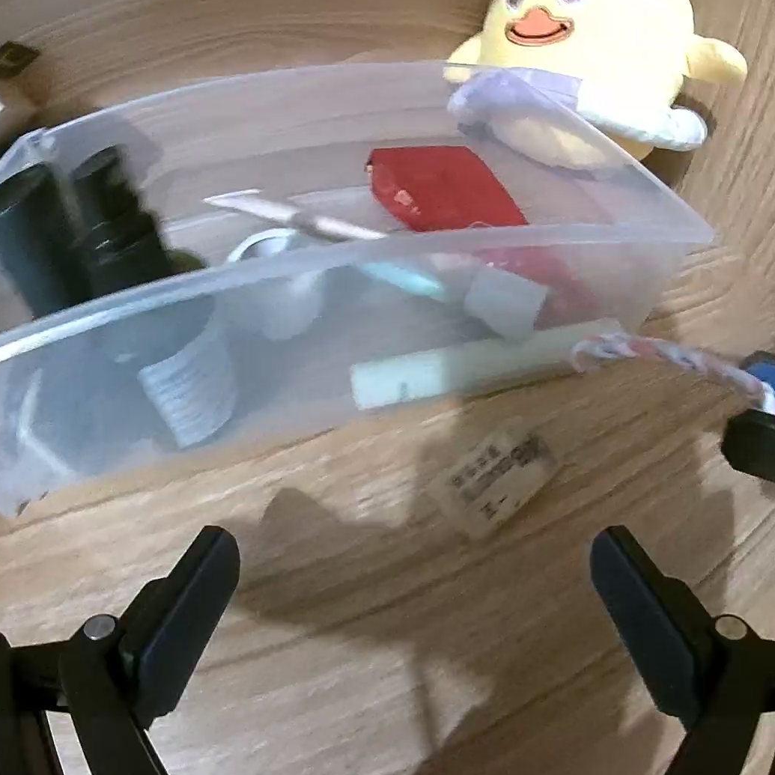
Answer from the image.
Question: Of the bin and the tag, which one is farther from the camera? Reply in plain English.
Answer: Between the bin and the tag, the one that lies farther from the camera is the tag.

Question: What would you say the width of the tag is? Answer in mm. Reply in plain English.
Answer: A grasp on the tag requires a jaw opening of about 26 millimetres.

Question: Give me the direct distance from the tag located at x=494, y=484 to the bin located at x=63, y=335. Answer in mm. Reply in plain English.
Answer: The 3D distance between the tag and the bin comes to 126 millimetres.

